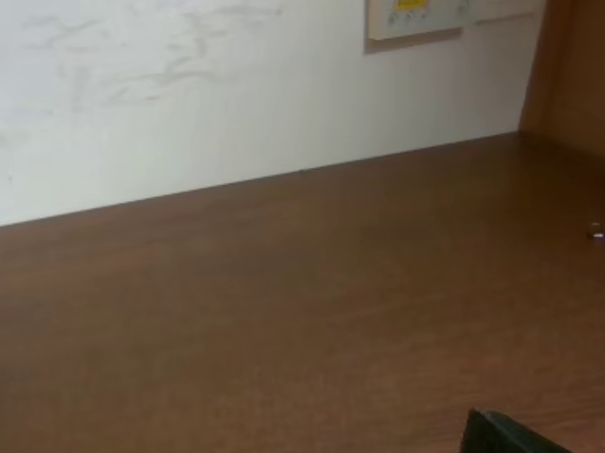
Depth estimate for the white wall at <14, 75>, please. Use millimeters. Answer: 506 millimeters
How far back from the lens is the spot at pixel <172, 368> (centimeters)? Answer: 36 centimeters
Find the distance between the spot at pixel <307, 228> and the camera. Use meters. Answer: 0.54 meters
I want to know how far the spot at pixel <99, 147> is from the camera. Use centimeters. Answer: 57 centimeters
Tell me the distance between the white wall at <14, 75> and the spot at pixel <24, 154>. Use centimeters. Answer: 8 centimeters
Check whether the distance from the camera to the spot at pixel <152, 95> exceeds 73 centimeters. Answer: no
